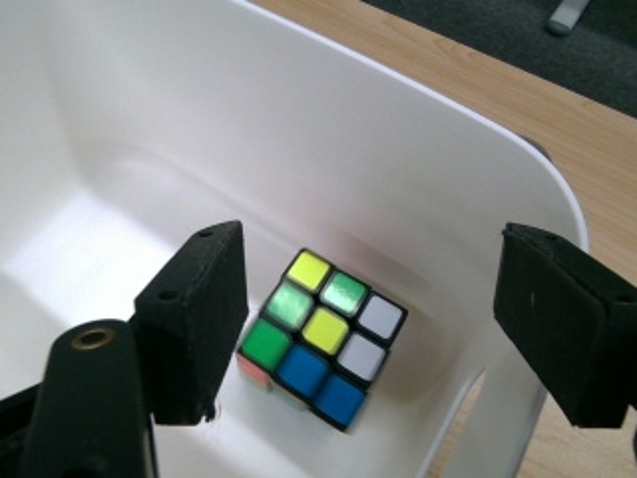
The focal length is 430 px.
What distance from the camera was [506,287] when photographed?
95mm

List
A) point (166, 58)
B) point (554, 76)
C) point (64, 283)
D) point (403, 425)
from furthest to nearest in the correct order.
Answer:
point (554, 76) → point (64, 283) → point (403, 425) → point (166, 58)

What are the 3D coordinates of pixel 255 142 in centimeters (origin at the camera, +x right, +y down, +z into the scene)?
(-3.0, -4.6, 20.9)

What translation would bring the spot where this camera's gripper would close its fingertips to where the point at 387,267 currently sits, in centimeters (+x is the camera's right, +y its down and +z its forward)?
(2.3, 0.9, 11.3)

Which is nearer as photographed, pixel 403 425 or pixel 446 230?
pixel 446 230

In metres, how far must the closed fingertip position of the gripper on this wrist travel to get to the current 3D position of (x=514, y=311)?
0.037

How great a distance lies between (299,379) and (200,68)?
0.137 m

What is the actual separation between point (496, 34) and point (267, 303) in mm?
1335

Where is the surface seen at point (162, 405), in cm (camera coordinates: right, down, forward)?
(-2.6, 2.8, 7.2)

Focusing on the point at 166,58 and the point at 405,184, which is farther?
the point at 166,58

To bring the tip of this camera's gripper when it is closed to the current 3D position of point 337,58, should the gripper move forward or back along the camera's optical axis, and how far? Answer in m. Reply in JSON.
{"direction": "forward", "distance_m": 0.025}

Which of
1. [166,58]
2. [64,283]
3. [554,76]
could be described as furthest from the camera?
[554,76]

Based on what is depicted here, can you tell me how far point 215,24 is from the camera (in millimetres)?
160

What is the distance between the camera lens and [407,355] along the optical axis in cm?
23.1

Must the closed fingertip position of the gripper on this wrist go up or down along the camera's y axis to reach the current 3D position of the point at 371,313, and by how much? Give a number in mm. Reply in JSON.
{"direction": "down", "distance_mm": 25}

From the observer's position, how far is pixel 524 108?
313 mm

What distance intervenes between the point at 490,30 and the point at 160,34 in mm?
1312

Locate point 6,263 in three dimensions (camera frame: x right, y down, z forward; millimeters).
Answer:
(-180, 14, 257)

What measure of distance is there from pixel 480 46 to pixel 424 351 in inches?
48.40

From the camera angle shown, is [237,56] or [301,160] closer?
[237,56]

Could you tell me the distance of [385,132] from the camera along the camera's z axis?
0.150 metres

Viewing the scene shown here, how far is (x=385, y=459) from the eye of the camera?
0.212 metres

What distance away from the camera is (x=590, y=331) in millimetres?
68

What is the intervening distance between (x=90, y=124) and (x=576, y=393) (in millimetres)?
275

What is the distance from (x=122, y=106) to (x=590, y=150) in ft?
1.006

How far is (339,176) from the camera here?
0.619 feet

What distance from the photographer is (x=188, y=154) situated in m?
0.268
